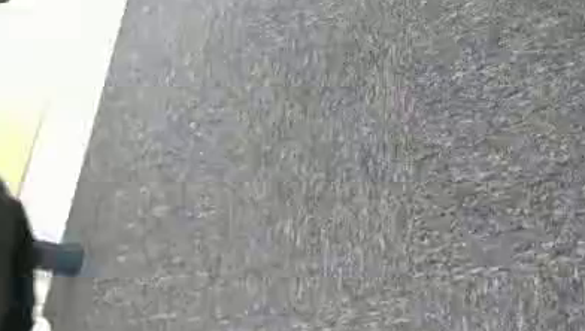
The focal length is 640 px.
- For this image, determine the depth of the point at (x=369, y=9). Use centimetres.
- 98.8 centimetres.
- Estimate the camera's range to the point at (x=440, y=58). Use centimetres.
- 83.0 centimetres.
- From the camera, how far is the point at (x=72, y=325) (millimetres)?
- 1514 millimetres.
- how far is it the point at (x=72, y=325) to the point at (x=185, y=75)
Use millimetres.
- 600 millimetres.
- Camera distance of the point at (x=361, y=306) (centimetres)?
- 82.7 centimetres.
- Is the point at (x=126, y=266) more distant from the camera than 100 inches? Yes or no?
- No.
